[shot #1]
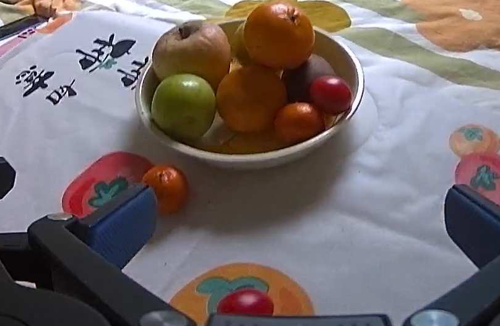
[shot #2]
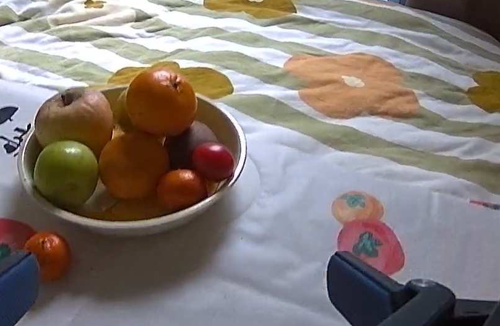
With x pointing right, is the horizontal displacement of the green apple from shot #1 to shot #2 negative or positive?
negative
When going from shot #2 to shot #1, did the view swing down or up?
down
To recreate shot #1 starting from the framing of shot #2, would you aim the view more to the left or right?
left
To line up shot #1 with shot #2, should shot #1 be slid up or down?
down
